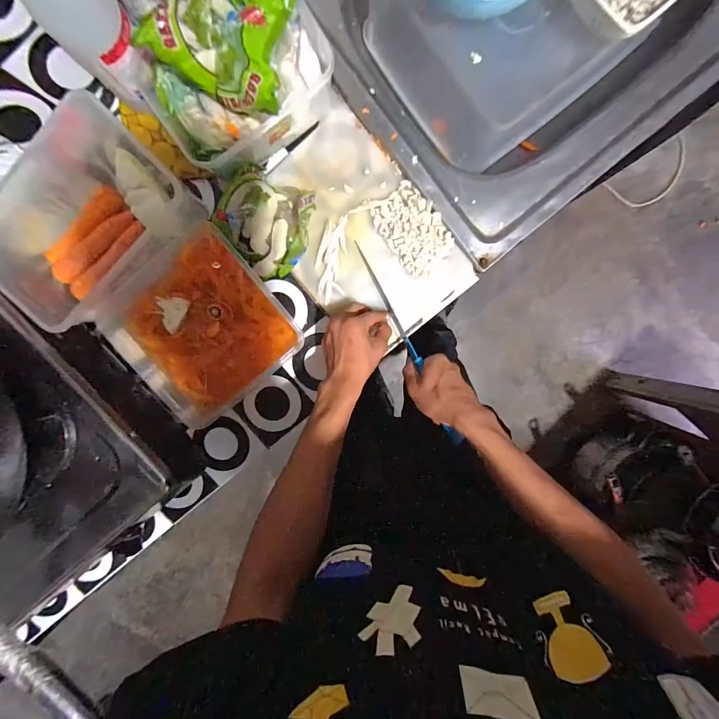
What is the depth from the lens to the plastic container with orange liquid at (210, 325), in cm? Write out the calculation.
Edges: (143, 264), (250, 391)
True span across the line of sight: about 22.8 cm
Span in the image = sqrt((250 - 143)^2 + (391 - 264)^2) = 166 px
Focal length: about 340 px
Depth = focal length * true span / span in the image = 340 * 22.8 / 166 = 46.7 cm
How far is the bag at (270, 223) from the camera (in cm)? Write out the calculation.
Edges: (303, 190), (263, 280)
True span across the line of sight: about 12.9 cm
Span in the image = sqrt((303 - 263)^2 + (280 - 190)^2) = 98 px
Depth = focal length * true span / span in the image = 340 * 12.9 / 98 = 44.8 cm
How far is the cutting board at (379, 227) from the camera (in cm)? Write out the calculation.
Edges: (288, 156), (430, 319)
True span across the line of sight: about 29.7 cm
Span in the image = sqrt((430 - 288)^2 + (319 - 156)^2) = 216 px
Depth = focal length * true span / span in the image = 340 * 29.7 / 216 = 46.8 cm
